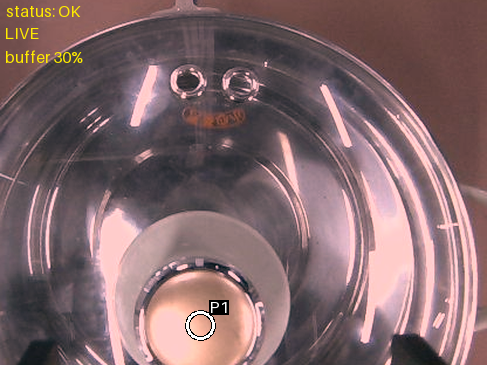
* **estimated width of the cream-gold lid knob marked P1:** 1.5 inches
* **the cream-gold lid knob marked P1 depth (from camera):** 7.2 inches
